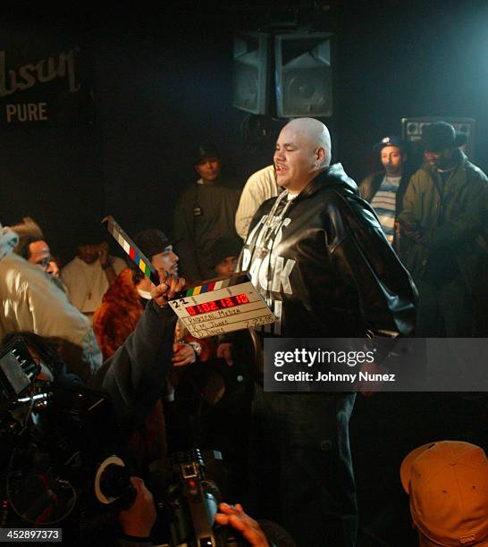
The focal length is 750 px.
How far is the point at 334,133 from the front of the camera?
9.98 ft

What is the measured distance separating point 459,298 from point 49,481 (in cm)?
188

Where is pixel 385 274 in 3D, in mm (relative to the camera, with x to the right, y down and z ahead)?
(556, 5, 2936)

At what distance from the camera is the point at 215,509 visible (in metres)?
1.87

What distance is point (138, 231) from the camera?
3.21 meters

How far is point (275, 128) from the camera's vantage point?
10.2ft

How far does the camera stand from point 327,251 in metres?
2.89

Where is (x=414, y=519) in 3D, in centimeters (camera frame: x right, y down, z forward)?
(55, 79, 241)

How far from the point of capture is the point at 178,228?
3.21 m

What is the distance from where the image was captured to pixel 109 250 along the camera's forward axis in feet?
10.7

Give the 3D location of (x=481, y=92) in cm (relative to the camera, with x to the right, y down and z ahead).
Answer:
(96, -73, 303)

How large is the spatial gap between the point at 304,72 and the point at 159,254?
3.19 ft

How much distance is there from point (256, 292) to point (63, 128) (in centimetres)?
119

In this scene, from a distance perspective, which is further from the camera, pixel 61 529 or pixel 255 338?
pixel 255 338

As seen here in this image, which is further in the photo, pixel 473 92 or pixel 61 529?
pixel 473 92

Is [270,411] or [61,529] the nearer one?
[61,529]

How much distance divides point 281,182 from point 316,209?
0.76ft

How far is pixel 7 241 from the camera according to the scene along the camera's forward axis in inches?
130

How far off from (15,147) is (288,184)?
3.96 ft

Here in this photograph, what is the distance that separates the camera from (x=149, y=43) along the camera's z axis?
3158 millimetres

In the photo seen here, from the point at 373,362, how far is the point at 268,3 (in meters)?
1.53
